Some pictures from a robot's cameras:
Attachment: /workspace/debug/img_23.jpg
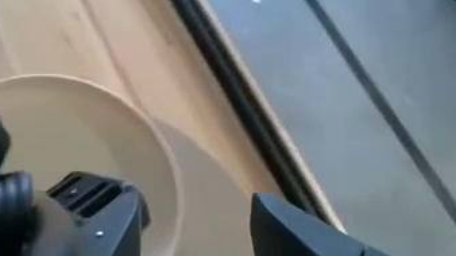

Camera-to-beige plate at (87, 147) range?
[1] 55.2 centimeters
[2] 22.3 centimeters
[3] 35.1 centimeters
[3] 35.1 centimeters
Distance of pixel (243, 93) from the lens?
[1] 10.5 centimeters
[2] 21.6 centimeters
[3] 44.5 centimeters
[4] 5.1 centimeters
[3] 44.5 centimeters
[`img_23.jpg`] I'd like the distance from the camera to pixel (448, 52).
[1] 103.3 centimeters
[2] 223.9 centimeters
[2] 223.9 centimeters
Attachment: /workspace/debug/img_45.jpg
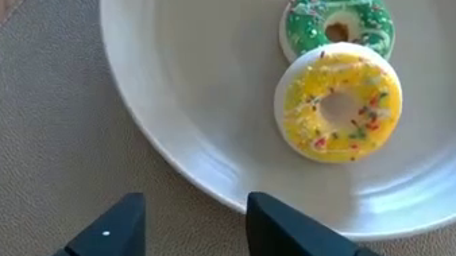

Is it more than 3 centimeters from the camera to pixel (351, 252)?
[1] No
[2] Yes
[2] Yes
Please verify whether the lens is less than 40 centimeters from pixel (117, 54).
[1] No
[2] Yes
[2] Yes
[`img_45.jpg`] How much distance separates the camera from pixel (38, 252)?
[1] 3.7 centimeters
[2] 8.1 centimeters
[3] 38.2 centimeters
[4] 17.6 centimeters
[4] 17.6 centimeters
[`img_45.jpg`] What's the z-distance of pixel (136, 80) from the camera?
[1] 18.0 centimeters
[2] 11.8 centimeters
[1] 18.0 centimeters
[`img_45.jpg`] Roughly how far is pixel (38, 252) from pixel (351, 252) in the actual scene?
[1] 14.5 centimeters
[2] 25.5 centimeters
[1] 14.5 centimeters
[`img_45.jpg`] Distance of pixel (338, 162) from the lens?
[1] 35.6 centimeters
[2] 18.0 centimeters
[2] 18.0 centimeters
